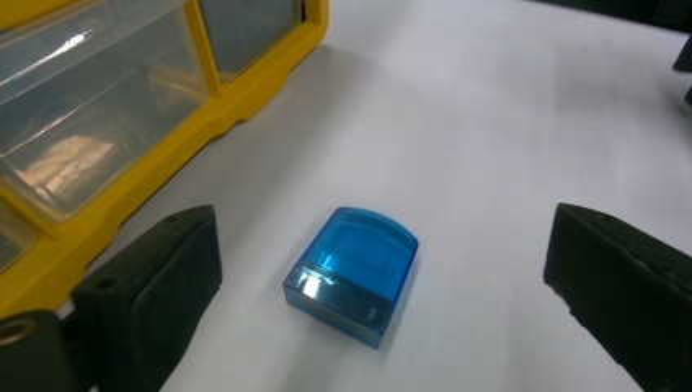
the blue box at (x=352, y=274) grasp width: 5cm
closer: the cabinet at (x=153, y=98) or the blue box at (x=352, y=274): The blue box
